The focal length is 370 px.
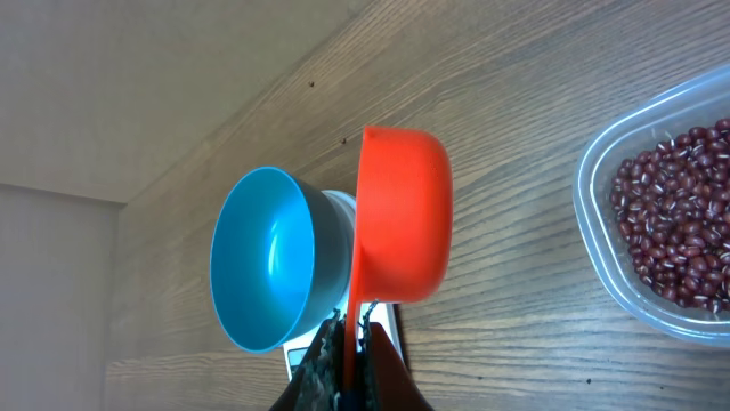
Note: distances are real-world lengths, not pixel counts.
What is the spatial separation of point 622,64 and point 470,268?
0.186 m

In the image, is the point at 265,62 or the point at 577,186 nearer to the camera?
the point at 577,186

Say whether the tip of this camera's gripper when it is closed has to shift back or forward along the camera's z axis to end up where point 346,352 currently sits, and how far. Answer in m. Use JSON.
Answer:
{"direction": "back", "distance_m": 0.020}

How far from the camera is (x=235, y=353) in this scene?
1.693 feet

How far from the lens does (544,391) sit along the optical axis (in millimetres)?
259

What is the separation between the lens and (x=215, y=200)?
24.63 inches

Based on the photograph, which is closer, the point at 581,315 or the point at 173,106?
the point at 581,315

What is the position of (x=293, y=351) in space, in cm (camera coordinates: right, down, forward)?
(-7.5, 16.1, 40.4)

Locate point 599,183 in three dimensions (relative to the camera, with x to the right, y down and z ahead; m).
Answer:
(0.132, -0.011, 0.205)

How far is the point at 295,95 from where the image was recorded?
516mm

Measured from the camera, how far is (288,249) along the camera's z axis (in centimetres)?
40.7

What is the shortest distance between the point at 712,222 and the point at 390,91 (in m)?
0.290

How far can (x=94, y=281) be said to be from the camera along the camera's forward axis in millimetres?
892

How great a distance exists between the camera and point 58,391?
79.6 cm

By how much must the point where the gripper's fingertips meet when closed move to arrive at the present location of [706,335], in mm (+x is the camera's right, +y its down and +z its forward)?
(151, 23, 66)

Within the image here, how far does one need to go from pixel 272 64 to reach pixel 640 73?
0.435m

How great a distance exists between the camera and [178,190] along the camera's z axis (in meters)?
0.736

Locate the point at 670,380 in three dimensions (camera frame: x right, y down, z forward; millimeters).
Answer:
(182, 105, 217)

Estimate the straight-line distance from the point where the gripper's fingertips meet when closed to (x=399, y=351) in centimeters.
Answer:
26.1

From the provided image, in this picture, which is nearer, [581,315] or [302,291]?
[581,315]

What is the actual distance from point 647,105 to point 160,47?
51.9cm

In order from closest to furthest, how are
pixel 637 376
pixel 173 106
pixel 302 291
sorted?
pixel 637 376 → pixel 302 291 → pixel 173 106

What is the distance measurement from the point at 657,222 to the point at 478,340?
0.154 m

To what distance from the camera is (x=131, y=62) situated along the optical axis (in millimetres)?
490

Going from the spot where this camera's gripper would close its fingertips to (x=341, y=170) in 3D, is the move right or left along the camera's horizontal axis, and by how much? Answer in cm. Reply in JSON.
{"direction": "left", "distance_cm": 2.4}

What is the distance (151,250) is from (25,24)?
47.7cm

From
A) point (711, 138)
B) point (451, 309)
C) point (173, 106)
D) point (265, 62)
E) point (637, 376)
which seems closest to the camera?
point (711, 138)
